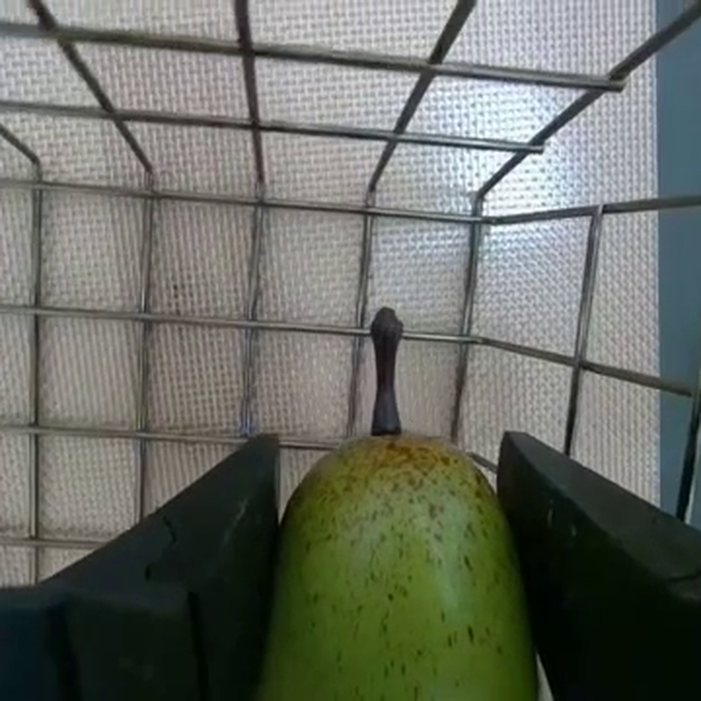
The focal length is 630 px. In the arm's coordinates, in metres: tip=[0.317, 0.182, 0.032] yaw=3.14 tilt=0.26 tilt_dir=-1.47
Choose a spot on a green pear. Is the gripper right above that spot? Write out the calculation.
Green pear: at (396, 575)
Spot straight below the gripper: (381, 461)
Offset right in the picture ≈ 0.000 m
Offset up in the picture ≈ -0.006 m
Picture right, in the arm's axes = (cos(yaw), sin(yaw)) = (cos(3.14), sin(3.14)) = (-1.000, 0.002)
Picture up, in the arm's axes = (-sin(yaw), cos(yaw)) = (-0.002, -1.000)
Move = offset right × picture right + offset up × picture up = 0.000 × (-1.000, 0.002) + (-0.006) × (-0.002, -1.000) = (0.000, 0.006) m
Goal = tip + move = (0.317, 0.182) + (0.000, 0.006) = (0.317, 0.188) m
Length of the move = √(0.000² + 0.006²) = 0.006 m
Lined up (within 0.02 m)? 0.006 < 0.02, so yes
